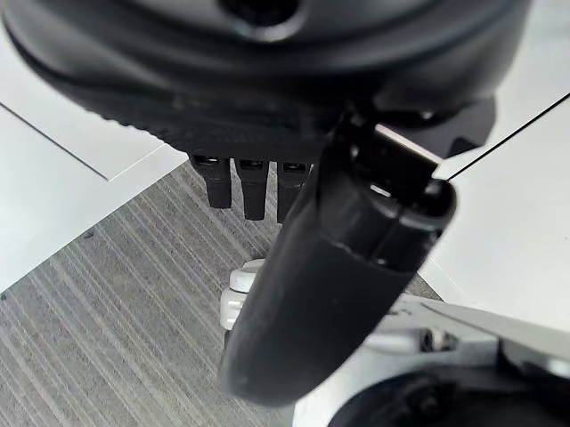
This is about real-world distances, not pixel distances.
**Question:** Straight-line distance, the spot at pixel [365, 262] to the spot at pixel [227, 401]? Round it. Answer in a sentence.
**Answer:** The estimated distance from the spot at pixel [227, 401] to the spot at pixel [365, 262] is 27 inches.

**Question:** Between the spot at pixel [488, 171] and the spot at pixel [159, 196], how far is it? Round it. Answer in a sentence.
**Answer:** The distance from the spot at pixel [159, 196] to the spot at pixel [488, 171] is 26 inches.

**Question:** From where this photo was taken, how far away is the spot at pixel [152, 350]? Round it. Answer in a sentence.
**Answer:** The estimated depth of the spot at pixel [152, 350] from the camera is 23 inches.

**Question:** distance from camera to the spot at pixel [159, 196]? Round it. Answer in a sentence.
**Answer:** The spot at pixel [159, 196] appears at a camera distance of 26 inches.

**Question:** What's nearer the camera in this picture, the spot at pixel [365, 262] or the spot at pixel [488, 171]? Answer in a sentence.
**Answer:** In the depth comparison of the spot at pixel [365, 262] and the spot at pixel [488, 171], the closer one is the spot at pixel [365, 262].

